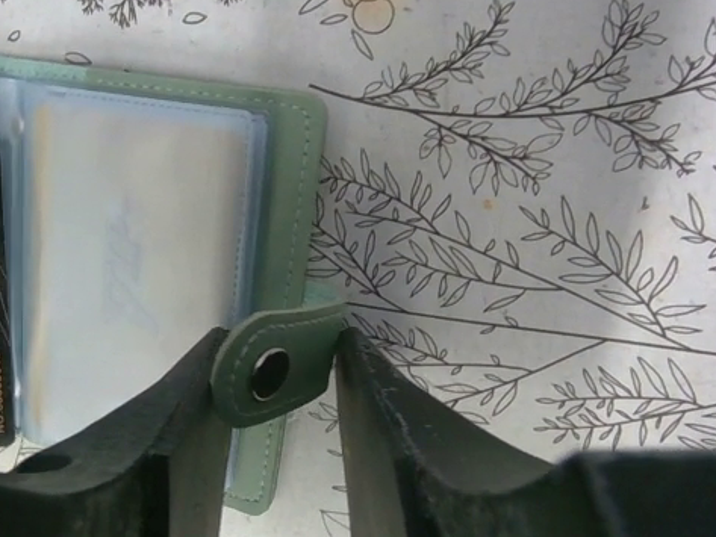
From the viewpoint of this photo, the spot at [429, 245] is 5.7 in away.
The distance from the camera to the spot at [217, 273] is 5.8 in.
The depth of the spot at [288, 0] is 5.5 in.
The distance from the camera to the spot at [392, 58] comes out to 5.5 in.
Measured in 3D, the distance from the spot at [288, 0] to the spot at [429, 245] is 2.4 in.
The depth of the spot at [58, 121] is 5.8 in.
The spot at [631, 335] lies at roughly 5.5 in from the camera.
